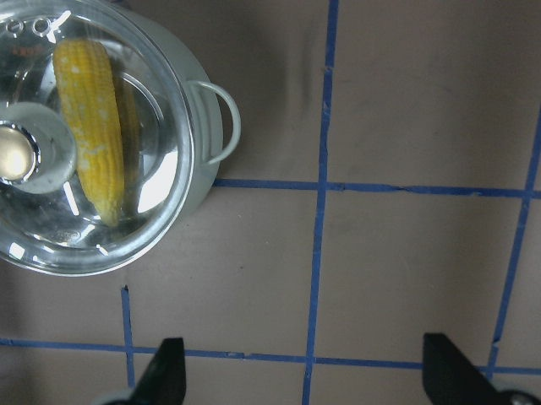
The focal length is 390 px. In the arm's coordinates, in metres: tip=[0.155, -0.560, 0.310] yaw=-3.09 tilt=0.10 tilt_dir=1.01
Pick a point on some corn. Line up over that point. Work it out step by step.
Corn: at (81, 63)
Going straight down, the gripper lands at: (297, 201)
Offset right in the image ≈ -0.190 m
Offset up in the image ≈ 0.146 m
Image right, in the arm's axes = (cos(yaw), sin(yaw)) = (cos(-3.09), sin(-3.09)) = (-0.999, -0.052)
Image up, in the arm's axes = (-sin(yaw), cos(yaw)) = (0.052, -0.999)
Move = offset right · image right + offset up · image up = -0.190 · (-0.999, -0.052) + 0.146 · (0.052, -0.999) = (0.197, -0.136) m
New position = tip + move = (0.155, -0.560) + (0.197, -0.136) = (0.352, -0.696) m
Distance to move = √(0.197² + (-0.136)²) = 0.239 m
Lined up before the move (within 0.02 m)? 0.239 ≥ 0.02, so no
